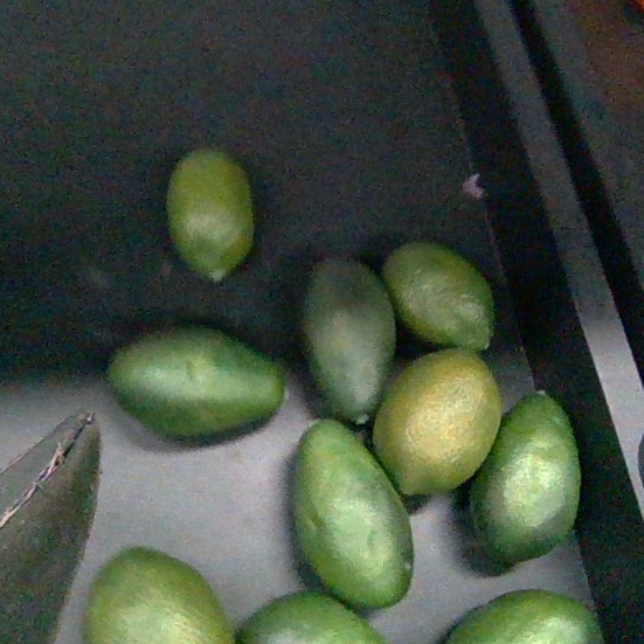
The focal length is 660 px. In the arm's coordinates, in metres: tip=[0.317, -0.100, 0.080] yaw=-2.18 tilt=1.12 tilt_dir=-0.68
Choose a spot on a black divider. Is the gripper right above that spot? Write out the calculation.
Black divider: pixel (530, 265)
Going straight down, the gripper lands at: (244, 634)
Gap right in the picture ≈ 0.161 m
Gap up in the picture ≈ 0.208 m
Picture right, in the arm's axes = (cos(yaw), sin(yaw)) = (cos(-2.18), sin(-2.18)) = (-0.572, -0.820)
Picture up, in the arm's axes = (-sin(yaw), cos(yaw)) = (0.820, -0.572)
Move = gap right × picture right + gap up × picture up = 0.161 × (-0.572, -0.820) + 0.208 × (0.820, -0.572) = (0.078, -0.251) m
Goal = tip + move = (0.317, -0.100) + (0.078, -0.251) = (0.395, -0.351) m
Distance to move = √(0.078² + (-0.251)²) = 0.263 m
Lined up (within 0.02 m)? 0.263 ≥ 0.02, so no
